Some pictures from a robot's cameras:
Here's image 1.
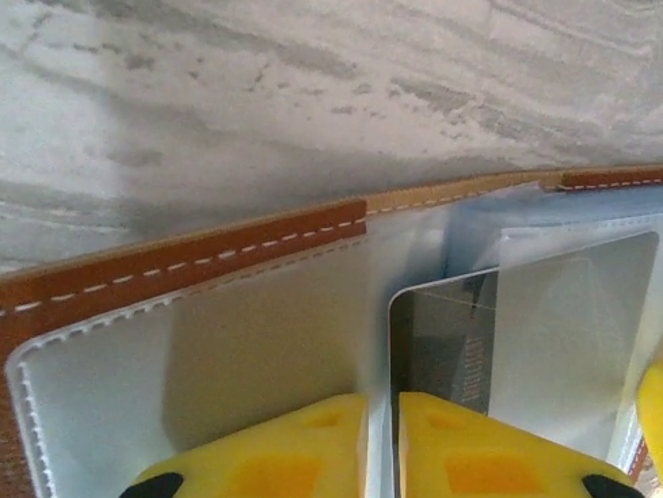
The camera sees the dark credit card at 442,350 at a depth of 9.2 cm.
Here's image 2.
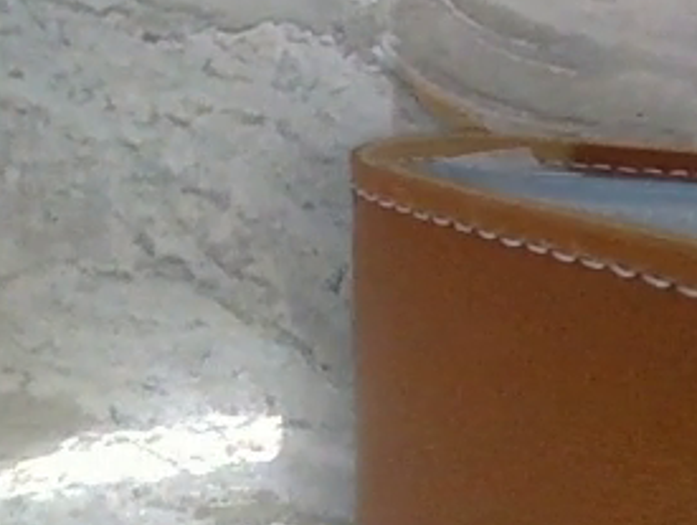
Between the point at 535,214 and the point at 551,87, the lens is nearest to the point at 535,214.
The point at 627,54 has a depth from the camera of 12.7 cm.
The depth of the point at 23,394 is 11.7 cm.
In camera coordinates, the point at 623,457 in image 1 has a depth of 12.9 cm.
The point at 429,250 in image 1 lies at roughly 9.0 cm from the camera.
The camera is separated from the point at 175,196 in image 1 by 7.6 cm.
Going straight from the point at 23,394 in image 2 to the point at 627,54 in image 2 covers 8.5 cm.
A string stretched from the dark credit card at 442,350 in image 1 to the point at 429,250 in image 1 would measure 1.8 cm.
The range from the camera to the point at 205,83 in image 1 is 7.0 cm.
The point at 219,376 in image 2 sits 12.4 cm from the camera.
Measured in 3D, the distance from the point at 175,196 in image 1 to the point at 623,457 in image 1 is 12.3 cm.
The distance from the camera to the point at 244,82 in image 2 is 11.5 cm.
